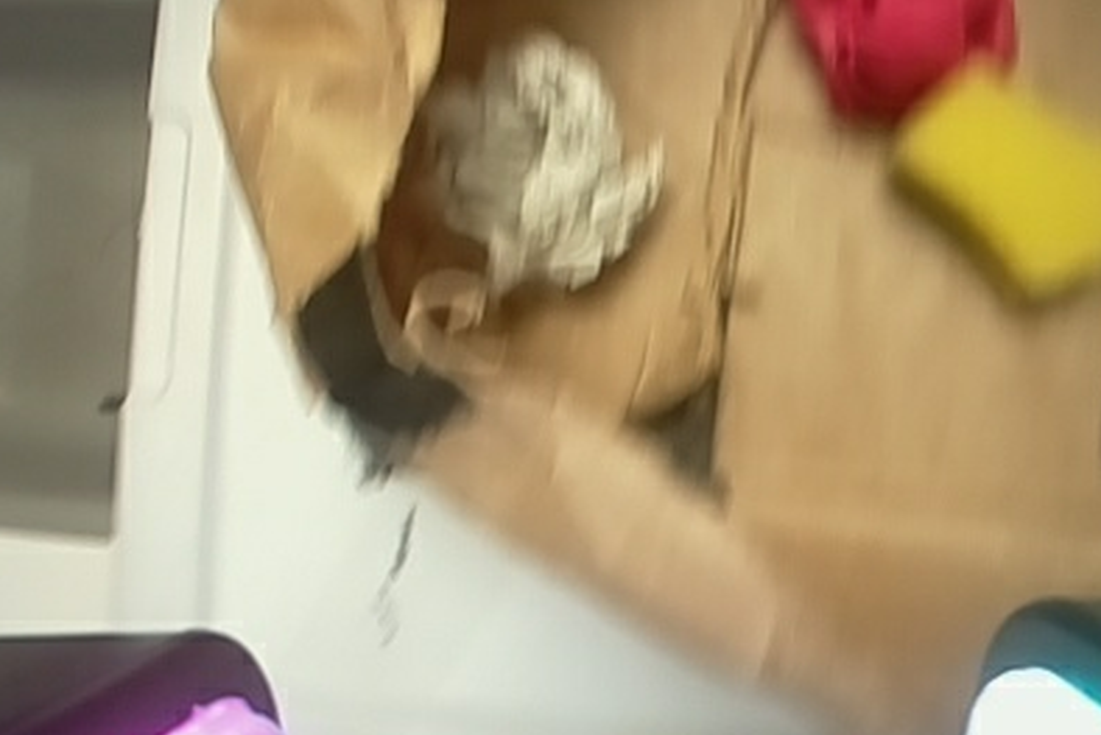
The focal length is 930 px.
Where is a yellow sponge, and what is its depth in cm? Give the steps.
Position in the image: (1057, 199)
Opposite edges: (988, 250), (1057, 113)
Span in pixels = sqrt((1057 - 988)^2 + (250 - 113)^2) = 153 px
True span: about 3.4 cm
Depth = focal length * true span / span in pixels = 930 * 3.4 / 153 = 20.7 cm
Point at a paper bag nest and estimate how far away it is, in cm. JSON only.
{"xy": [792, 437], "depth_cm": 24.1}
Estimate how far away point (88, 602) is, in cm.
28.1
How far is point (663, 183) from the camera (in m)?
0.247
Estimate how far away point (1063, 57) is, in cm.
24.0
